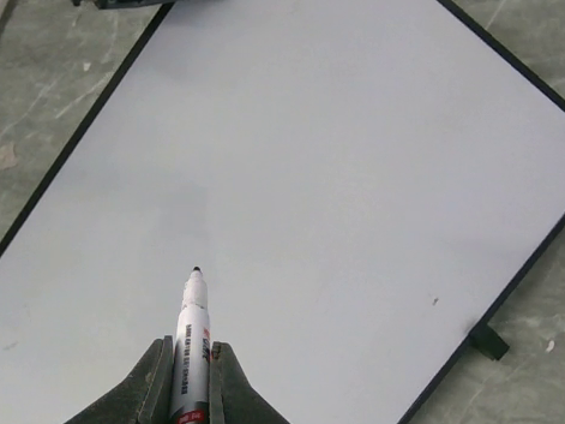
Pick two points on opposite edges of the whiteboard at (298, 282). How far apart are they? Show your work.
Actual size ≈ 29.3 cm
Edges: (80, 131), (436, 378)
Size in the image = √((436 - 80)² + (378 - 131)²) = 433 px
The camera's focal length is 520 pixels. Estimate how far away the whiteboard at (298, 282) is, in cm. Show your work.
Distance = focal length · actual size / size in the image = 520 · 29.3 / 433 = 35.2 cm
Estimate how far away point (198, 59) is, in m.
0.336
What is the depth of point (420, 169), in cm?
34.5
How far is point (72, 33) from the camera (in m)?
0.621
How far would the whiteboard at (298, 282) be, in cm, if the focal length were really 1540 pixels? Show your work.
Distance = focal length · actual size / size in the image = 1540 · 29.3 / 433 = 104.2 cm
